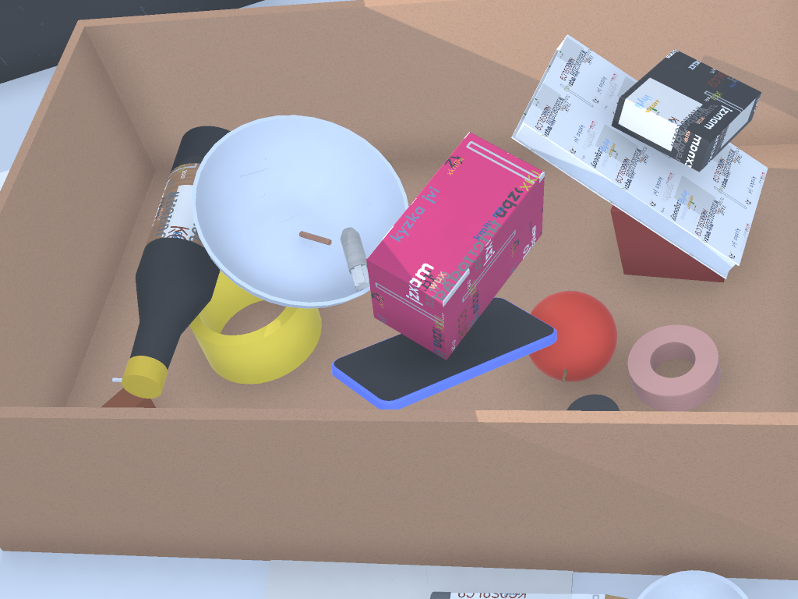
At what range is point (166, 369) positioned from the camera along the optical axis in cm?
119.5

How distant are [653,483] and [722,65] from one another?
0.392 metres

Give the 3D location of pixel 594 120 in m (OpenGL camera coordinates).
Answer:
(0.136, 0.125, -1.142)

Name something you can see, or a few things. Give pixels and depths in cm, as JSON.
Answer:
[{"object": "book", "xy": [636, 168], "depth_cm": 113.1}]

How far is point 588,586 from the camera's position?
1084mm

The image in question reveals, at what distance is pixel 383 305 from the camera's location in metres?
1.101

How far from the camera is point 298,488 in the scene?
3.528 feet

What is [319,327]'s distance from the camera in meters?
1.282

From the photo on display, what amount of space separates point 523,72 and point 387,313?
280mm

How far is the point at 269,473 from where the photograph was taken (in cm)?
106.7

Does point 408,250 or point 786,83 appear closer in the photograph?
point 408,250

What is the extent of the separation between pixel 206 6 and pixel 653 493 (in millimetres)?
781

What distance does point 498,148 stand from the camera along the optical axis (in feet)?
3.599

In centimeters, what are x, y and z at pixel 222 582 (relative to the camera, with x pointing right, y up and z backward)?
(-12.4, -19.9, -115.7)

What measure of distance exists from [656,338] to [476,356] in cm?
14.7

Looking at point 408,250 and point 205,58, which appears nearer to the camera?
point 408,250

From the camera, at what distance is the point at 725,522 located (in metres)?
1.013

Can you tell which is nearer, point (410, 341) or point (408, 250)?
point (408, 250)
